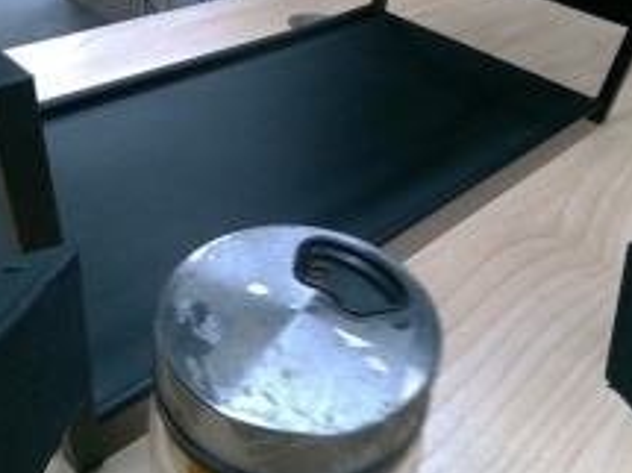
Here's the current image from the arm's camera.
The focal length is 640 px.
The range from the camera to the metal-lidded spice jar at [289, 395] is 116 mm.
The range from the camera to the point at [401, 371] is 123 mm.
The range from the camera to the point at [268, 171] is 358 mm.
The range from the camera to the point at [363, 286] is 141 mm.
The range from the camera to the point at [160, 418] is 131 mm.
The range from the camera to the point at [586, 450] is 253 mm.
